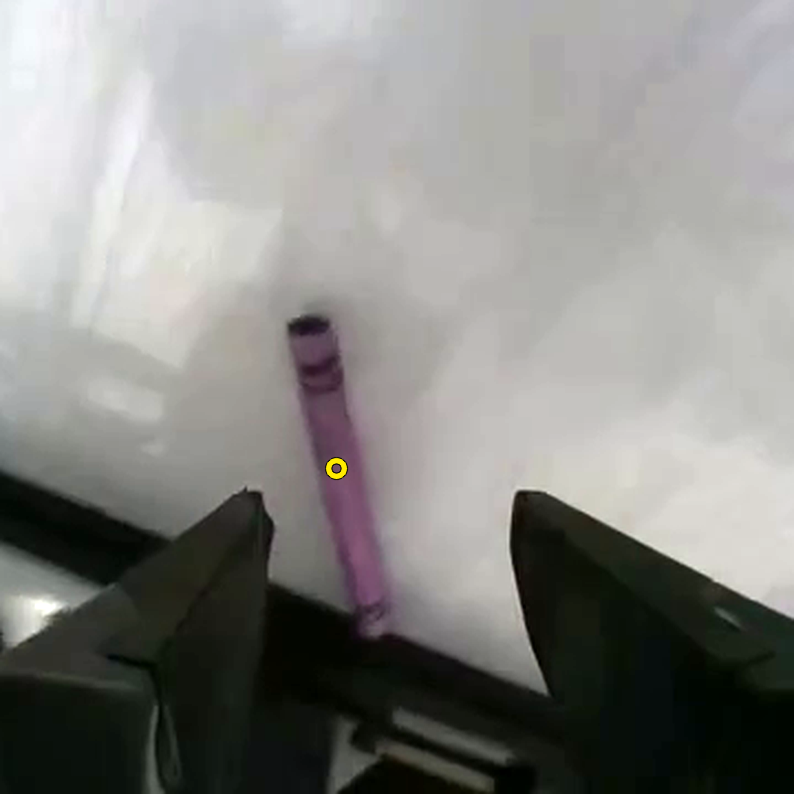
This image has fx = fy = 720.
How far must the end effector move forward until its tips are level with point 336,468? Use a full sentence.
The approach depth from the fingertips to point 336,468 is about 2.3 cm.

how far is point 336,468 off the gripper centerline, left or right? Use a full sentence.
The TCP must translate sideways to align with point 336,468, by 0.8 cm left.

